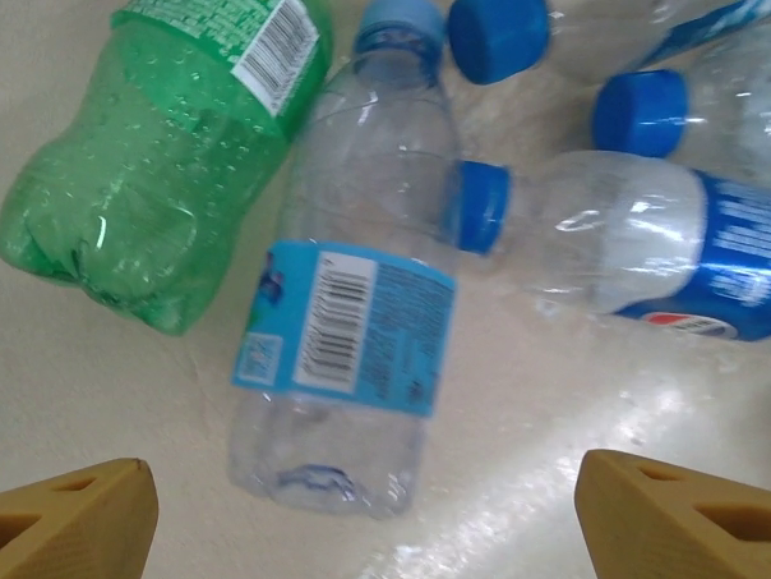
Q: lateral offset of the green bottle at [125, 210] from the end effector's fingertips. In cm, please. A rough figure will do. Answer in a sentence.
Compared with the fingertips, the green bottle sits off to the side by 6 centimetres to the left.
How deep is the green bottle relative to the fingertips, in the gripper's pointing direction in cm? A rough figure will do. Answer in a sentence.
Looking down the gripper's axis, the fingertips are behind the green bottle by 5 centimetres.
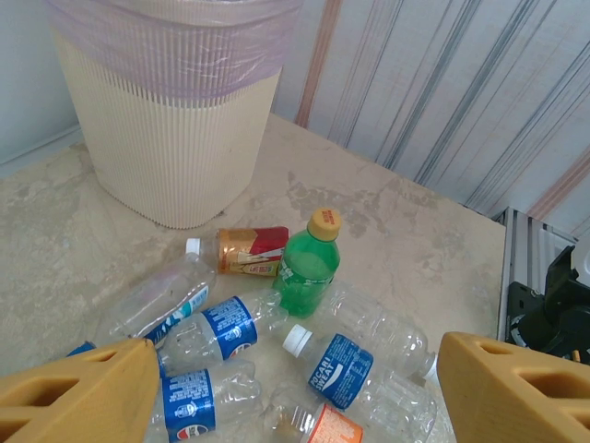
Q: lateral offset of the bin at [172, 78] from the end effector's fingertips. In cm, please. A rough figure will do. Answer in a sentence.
Compared with the fingertips, the bin sits off to the side by 11 centimetres to the left.
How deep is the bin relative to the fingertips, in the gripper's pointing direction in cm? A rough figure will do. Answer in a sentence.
Looking down the gripper's axis, the fingertips are behind the bin by 29 centimetres.
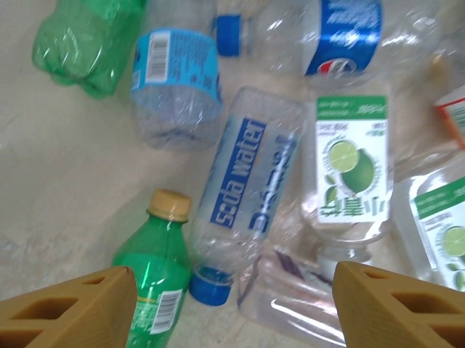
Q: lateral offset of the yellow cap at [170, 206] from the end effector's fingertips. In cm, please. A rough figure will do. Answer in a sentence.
Compared with the fingertips, the yellow cap at [170, 206] sits off to the side by 4 centimetres to the left.
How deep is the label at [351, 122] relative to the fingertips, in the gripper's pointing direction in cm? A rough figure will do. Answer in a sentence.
Looking down the gripper's axis, the fingertips are behind the label at [351, 122] by 13 centimetres.
